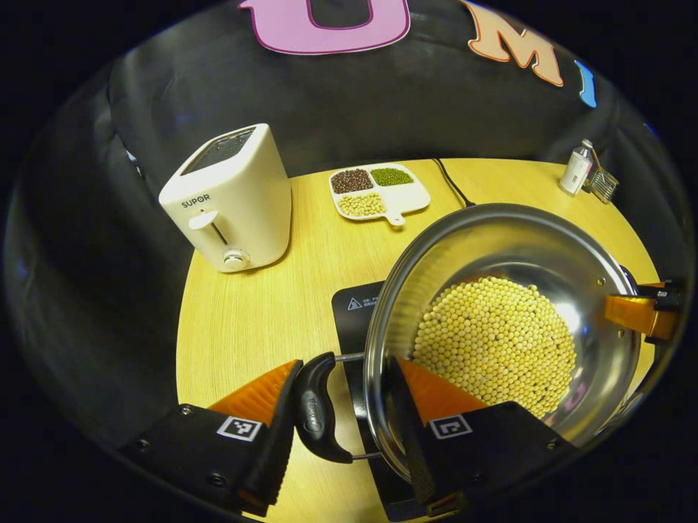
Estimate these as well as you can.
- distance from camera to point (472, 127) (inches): 15.1
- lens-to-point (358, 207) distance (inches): 14.2
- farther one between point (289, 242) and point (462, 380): point (289, 242)
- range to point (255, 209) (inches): 9.3
